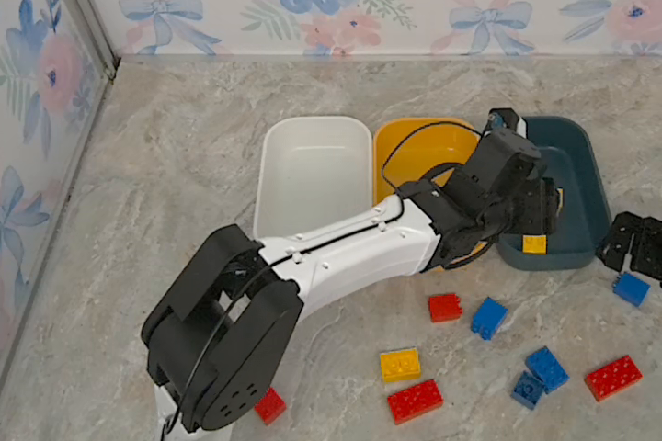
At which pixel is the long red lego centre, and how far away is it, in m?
(406, 406), 0.838 m
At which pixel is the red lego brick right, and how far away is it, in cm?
(623, 374), 86.2 cm
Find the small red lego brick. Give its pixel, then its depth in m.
(443, 309), 0.937 m
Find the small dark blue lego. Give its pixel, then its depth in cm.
(529, 390), 85.2 cm
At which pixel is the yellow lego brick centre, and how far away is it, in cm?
(400, 366), 88.2 cm
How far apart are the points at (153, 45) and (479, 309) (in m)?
0.752
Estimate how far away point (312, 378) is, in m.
0.878
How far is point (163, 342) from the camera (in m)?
0.512
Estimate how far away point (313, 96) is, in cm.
118.6
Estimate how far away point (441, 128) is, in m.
0.772
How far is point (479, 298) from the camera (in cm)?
94.2
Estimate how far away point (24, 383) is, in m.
0.877
